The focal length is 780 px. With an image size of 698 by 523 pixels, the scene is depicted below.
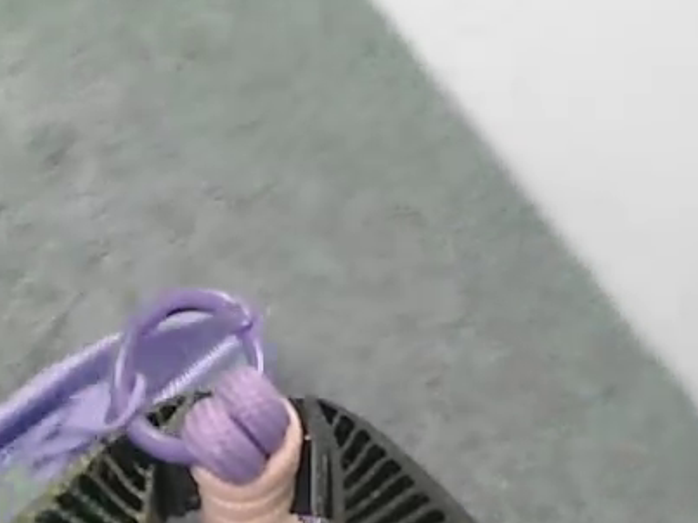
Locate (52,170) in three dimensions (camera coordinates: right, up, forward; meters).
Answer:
(-0.151, 0.046, 0.391)

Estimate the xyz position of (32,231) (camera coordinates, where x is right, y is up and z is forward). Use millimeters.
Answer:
(-153, 15, 371)

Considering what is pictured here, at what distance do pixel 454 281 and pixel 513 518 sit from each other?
0.139 metres

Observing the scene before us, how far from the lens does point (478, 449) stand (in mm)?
438

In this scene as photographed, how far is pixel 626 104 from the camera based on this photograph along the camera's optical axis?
446mm

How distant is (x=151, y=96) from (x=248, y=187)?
0.076 metres

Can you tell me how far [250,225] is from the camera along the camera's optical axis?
1.422 feet

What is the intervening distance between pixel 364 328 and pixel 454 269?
0.266 ft

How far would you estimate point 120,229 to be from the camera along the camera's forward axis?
0.395 m

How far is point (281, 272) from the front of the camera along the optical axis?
1.409 ft

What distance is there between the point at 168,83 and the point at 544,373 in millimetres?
281

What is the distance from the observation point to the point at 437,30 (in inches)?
19.37

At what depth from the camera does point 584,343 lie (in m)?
0.507

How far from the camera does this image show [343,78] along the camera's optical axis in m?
0.513

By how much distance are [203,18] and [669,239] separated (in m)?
0.307

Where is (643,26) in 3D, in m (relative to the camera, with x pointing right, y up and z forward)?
(0.148, 0.119, 0.418)

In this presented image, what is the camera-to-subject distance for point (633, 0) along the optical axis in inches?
16.30

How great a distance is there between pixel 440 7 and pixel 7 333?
310 mm
